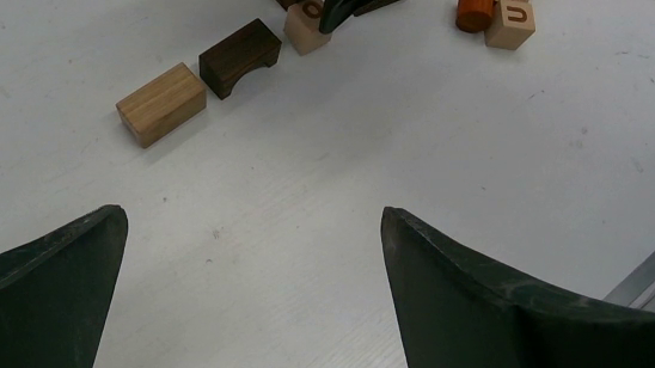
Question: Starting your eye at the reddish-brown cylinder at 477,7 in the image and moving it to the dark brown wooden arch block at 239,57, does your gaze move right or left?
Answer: left

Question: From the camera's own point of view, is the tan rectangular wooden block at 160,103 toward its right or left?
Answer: left

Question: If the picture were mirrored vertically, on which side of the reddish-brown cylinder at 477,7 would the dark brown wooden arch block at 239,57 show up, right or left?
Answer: left

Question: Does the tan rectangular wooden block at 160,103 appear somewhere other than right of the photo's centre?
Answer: yes

